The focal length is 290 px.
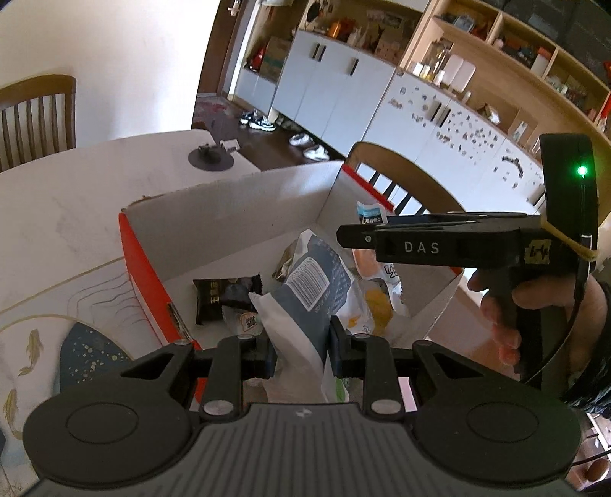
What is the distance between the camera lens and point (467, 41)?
1288 millimetres

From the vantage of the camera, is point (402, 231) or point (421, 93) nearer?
point (402, 231)

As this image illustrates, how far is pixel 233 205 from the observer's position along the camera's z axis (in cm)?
28.4

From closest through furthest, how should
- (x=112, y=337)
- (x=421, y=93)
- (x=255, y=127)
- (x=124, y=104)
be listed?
(x=112, y=337)
(x=124, y=104)
(x=421, y=93)
(x=255, y=127)

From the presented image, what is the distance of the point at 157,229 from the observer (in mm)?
228

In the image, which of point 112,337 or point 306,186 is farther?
point 306,186

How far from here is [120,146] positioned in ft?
1.368

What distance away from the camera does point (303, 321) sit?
11.8cm

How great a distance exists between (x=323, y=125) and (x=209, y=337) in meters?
2.185

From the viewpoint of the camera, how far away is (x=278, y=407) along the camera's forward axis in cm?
6.0

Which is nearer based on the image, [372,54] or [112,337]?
[112,337]

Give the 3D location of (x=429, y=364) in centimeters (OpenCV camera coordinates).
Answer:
(3.9, 3.3, 7.6)

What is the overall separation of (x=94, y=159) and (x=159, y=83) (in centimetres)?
81.4

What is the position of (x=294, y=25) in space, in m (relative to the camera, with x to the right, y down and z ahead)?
(-0.079, -2.125, 2.024)

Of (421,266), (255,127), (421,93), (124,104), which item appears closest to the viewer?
(421,266)

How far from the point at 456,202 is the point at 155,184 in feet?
2.233

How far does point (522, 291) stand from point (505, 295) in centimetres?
2.2

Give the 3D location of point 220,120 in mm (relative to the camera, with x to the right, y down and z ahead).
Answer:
(-748, -1223, 2328)

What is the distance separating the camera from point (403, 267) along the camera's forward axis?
34.9 centimetres

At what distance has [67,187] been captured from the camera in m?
0.312

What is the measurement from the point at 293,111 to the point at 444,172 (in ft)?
4.566

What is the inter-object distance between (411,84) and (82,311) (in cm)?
198.3

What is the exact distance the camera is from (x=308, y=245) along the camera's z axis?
5.96 inches
